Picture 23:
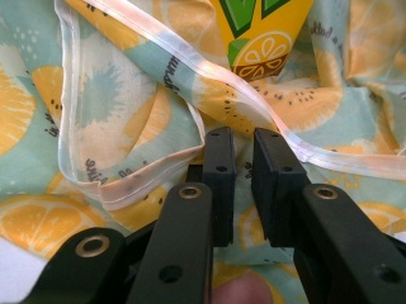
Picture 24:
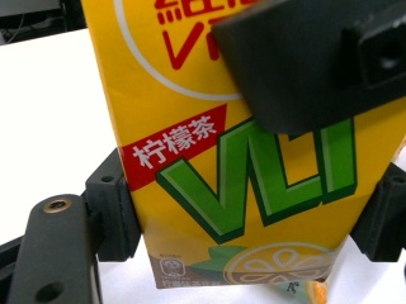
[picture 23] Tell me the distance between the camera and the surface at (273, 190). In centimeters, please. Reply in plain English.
Somewhere near 7.4 cm.
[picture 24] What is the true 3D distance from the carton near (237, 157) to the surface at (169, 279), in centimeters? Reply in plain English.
5.7 cm
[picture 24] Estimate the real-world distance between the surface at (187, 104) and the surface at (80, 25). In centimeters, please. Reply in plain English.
That's roughly 120.3 cm.
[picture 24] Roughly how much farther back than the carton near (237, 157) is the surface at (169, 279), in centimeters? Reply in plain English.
The surface at (169, 279) sits 3.3 cm further back.
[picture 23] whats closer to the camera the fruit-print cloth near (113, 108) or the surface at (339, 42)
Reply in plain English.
The fruit-print cloth near (113, 108) is the nearer one.
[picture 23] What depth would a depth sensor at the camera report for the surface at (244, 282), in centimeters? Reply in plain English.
Its depth is about 7.6 cm.
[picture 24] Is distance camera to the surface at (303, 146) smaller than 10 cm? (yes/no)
Yes
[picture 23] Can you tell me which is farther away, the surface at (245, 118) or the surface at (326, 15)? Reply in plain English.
The surface at (326, 15) is deeper.
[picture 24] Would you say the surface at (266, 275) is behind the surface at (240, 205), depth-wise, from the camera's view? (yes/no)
Yes
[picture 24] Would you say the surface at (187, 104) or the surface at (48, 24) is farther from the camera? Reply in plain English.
I'd go with the surface at (48, 24).
